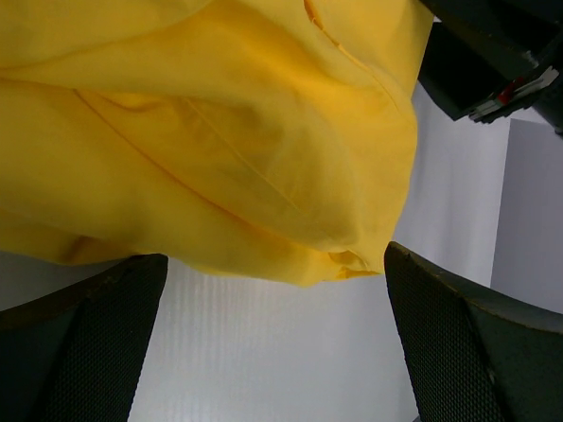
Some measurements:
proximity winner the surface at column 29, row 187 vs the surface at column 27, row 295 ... the surface at column 29, row 187
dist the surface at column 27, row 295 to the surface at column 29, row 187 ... 5.1 cm
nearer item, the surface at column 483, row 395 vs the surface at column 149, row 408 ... the surface at column 483, row 395
